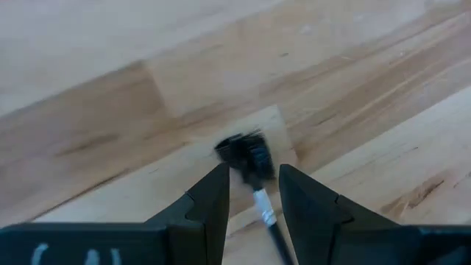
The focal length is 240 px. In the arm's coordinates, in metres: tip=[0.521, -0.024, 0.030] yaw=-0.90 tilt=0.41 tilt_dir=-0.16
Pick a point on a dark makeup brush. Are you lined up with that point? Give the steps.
Dark makeup brush: at (250, 165)
Where the gripper would land: (251, 172)
Gap right in the picture ≈ 0.000 m
Gap up in the picture ≈ 0.003 m
Picture right, in the arm's axes = (cos(yaw), sin(yaw)) = (cos(-0.90), sin(-0.90)) = (0.622, -0.783)
Picture up, in the arm's axes = (-sin(yaw), cos(yaw)) = (0.783, 0.622)
Move = gap right · picture right + gap up · picture up = 0.000 · (0.622, -0.783) + 0.003 · (0.783, 0.622) = (0.002, 0.002) m
Target = tip + move = (0.521, -0.024) + (0.002, 0.002) = (0.523, -0.022) m
Length of the move = √(0.002² + 0.002²) = 0.003 m
Lined up (within 0.02 m)? 0.003 < 0.02, so yes
